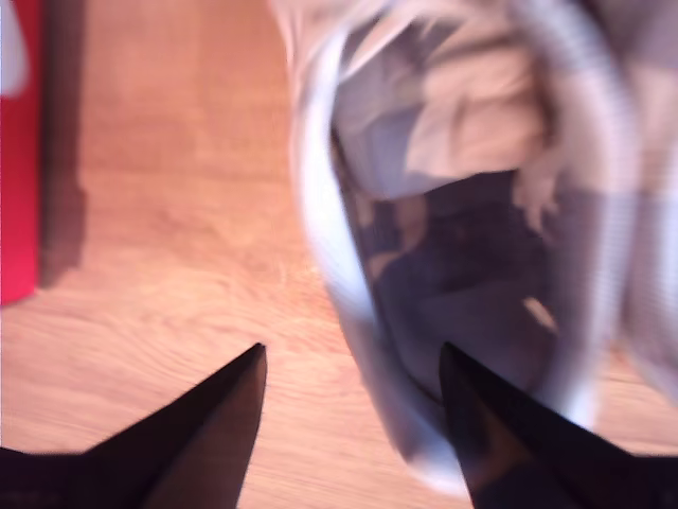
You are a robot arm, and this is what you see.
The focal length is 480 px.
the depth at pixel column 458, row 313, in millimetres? Approximately 189 mm
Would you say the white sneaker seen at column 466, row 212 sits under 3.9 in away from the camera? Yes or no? No
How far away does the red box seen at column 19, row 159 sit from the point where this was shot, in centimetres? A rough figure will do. Approximately 23 cm
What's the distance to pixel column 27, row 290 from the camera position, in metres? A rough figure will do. Approximately 0.26 m
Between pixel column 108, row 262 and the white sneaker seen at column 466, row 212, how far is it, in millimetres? Approximately 184 mm
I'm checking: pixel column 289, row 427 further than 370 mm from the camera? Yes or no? No
